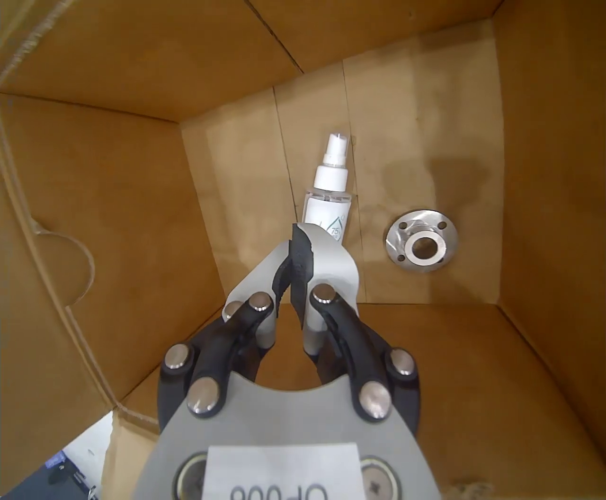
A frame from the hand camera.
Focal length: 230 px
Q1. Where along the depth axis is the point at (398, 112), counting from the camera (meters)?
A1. 0.174 meters

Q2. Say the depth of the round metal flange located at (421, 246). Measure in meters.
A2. 0.191 meters

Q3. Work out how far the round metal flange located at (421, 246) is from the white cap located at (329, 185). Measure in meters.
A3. 0.097 meters

